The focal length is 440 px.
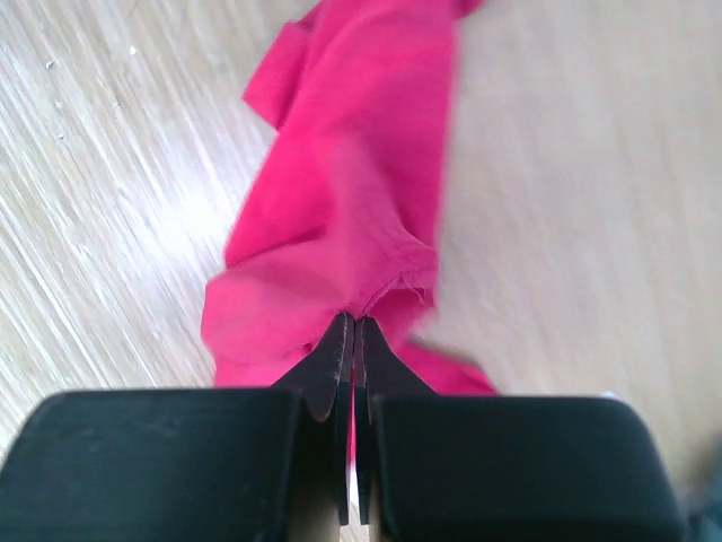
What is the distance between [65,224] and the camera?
0.32 metres

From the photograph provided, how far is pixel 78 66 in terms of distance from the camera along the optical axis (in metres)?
0.29

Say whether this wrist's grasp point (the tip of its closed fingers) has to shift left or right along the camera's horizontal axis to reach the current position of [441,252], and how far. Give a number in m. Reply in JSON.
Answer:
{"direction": "right", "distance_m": 0.064}

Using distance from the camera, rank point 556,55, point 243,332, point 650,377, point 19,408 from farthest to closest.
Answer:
1. point 650,377
2. point 19,408
3. point 556,55
4. point 243,332

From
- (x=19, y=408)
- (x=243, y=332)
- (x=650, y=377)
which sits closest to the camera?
(x=243, y=332)

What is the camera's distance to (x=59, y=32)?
0.936 feet

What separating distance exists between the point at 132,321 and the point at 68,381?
73 millimetres

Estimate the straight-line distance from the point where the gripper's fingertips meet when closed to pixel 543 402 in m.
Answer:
0.12

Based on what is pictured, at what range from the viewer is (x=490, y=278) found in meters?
0.35

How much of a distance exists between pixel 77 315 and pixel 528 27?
0.39 meters

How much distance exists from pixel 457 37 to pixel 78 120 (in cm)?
26.7

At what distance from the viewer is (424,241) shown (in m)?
0.33

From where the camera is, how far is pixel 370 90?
0.28m

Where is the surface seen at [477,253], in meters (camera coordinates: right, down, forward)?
(0.090, -0.013, 0.345)

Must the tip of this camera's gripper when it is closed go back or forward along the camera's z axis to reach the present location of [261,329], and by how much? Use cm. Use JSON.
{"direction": "forward", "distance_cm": 12.4}

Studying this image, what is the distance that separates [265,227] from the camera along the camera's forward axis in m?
0.31

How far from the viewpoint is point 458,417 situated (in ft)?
0.11

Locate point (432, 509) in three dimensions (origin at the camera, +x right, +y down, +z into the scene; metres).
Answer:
(0.005, 0.016, 0.029)

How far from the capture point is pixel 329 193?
29.4 cm

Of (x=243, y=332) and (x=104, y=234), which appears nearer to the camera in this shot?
(x=243, y=332)

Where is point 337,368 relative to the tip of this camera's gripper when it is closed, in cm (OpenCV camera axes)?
(-0.3, 0.3, -5.5)

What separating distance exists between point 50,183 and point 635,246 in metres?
0.45

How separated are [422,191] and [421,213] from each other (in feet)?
0.05

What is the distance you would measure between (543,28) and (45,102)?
346mm

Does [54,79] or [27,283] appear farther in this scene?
[27,283]

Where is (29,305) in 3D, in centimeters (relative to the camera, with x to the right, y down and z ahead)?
(-24.9, 2.6, 32.6)

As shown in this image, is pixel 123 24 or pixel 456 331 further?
pixel 456 331
